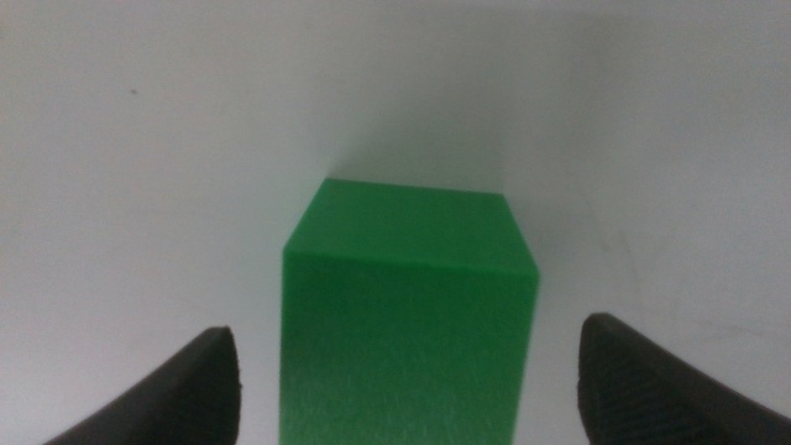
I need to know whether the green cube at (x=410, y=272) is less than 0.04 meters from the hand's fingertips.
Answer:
yes
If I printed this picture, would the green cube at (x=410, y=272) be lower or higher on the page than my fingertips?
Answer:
higher
